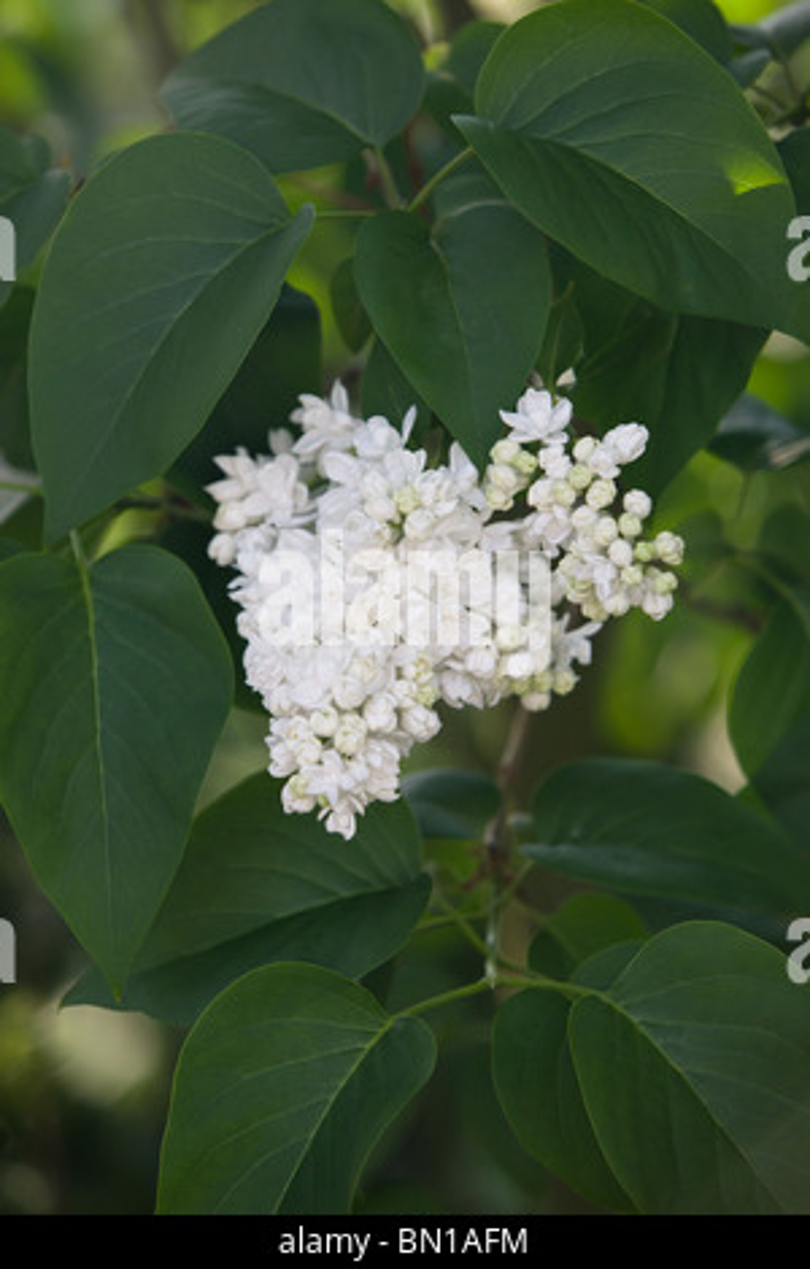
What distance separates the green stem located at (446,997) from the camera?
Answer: 536 mm
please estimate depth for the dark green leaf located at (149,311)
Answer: 501 mm
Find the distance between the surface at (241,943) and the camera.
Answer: 564 mm
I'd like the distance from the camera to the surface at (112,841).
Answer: 497 mm
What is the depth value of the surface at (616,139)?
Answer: 510 mm
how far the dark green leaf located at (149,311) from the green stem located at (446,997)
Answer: 187 mm
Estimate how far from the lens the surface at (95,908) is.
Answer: 492 mm
